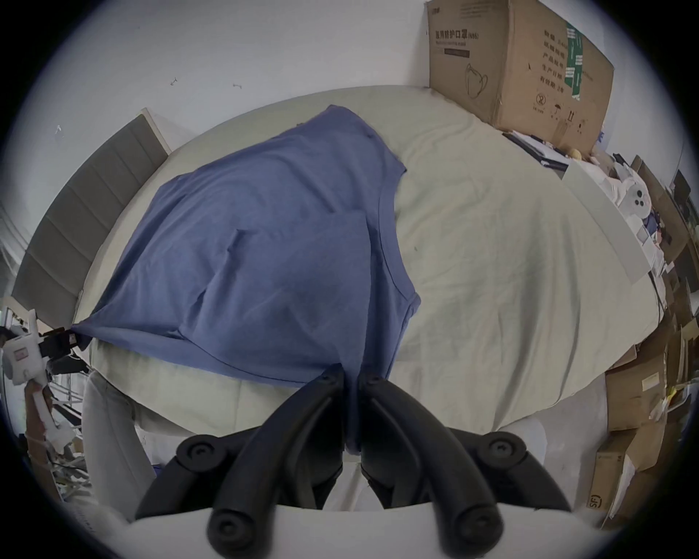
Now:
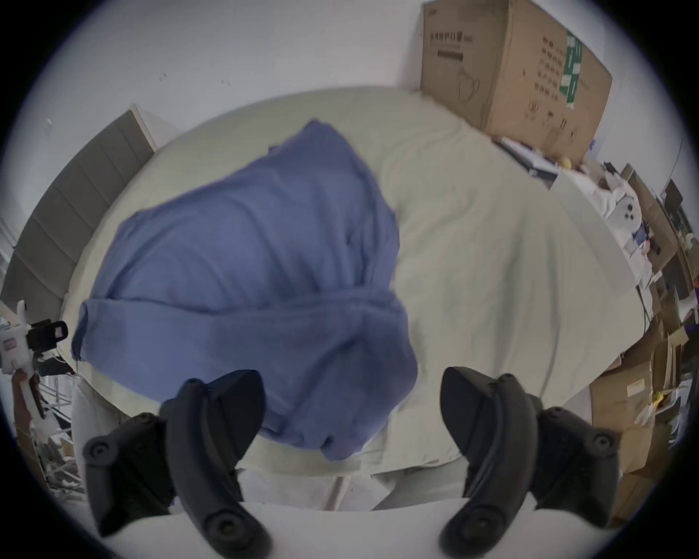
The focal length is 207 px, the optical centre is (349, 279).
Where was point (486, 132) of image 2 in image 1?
[497, 127]
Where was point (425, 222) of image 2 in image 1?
[446, 208]
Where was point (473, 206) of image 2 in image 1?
[490, 194]
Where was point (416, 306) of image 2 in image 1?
[444, 285]
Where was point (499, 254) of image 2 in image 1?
[518, 237]
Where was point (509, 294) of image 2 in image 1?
[531, 274]
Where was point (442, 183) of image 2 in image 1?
[459, 173]
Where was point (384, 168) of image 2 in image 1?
[402, 159]
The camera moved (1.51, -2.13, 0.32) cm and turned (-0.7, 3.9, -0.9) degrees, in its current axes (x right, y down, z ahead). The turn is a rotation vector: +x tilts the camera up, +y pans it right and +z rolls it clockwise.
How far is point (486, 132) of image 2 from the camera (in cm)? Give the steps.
Match in image 1: (497, 127)
Lens distortion: too large to triangulate
Depth by eye ~ 39.9 cm
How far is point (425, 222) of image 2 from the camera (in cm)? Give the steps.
Match in image 1: (446, 208)
Lens distortion: too large to triangulate
Depth by eye ~ 23.7 cm
